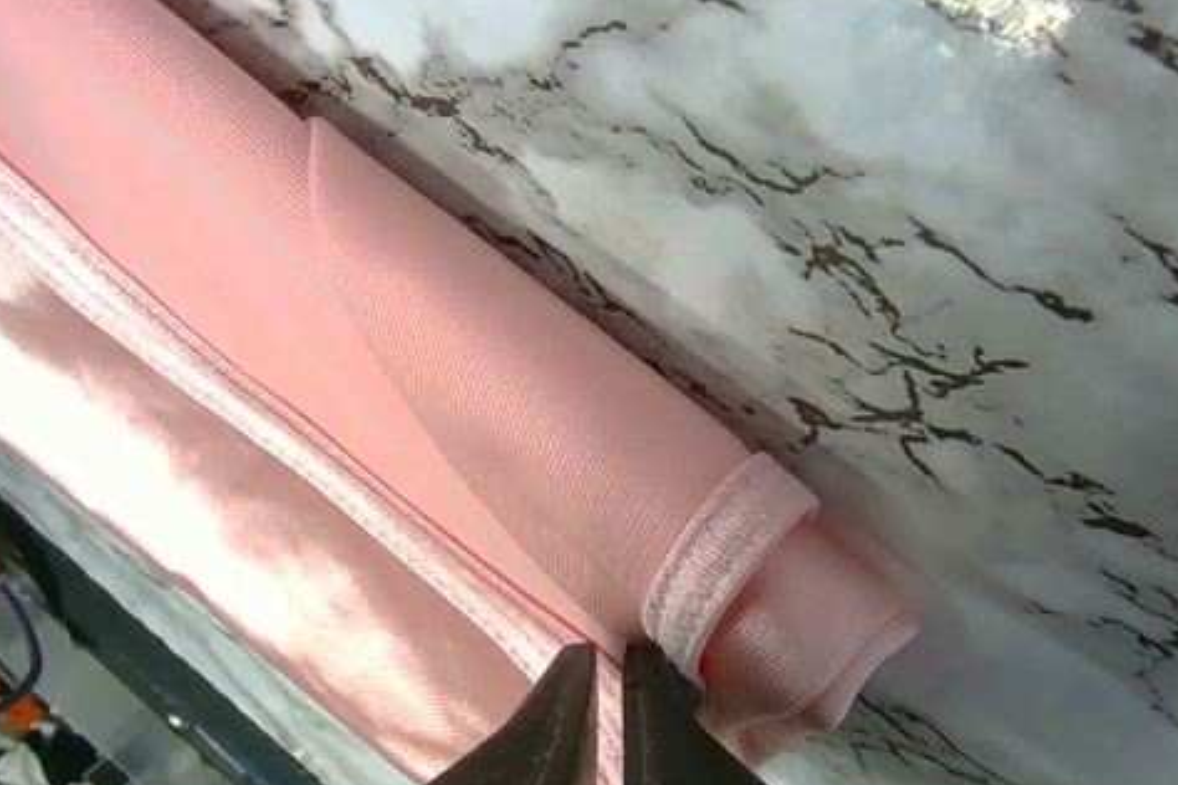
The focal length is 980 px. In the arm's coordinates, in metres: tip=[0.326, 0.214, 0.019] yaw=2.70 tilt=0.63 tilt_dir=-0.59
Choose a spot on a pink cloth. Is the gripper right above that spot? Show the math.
Pink cloth: pixel (351, 428)
Going straight down, the gripper lands at: (641, 637)
Error right in the picture ≈ -0.050 m
Error up in the picture ≈ 0.025 m
Picture right, in the arm's axes = (cos(yaw), sin(yaw)) = (cos(2.70), sin(2.70)) = (-0.904, 0.427)
Picture up, in the arm's axes = (-sin(yaw), cos(yaw)) = (-0.427, -0.904)
Move = error right · picture right + error up · picture up = -0.050 · (-0.904, 0.427) + 0.025 · (-0.427, -0.904) = (0.035, -0.044) m
Goal = tip + move = (0.326, 0.214) + (0.035, -0.044) = (0.361, 0.170) m
Length of the move = √(0.035² + (-0.044)²) = 0.056 m
Lined up (within 0.02 m)? 0.056 ≥ 0.02, so no
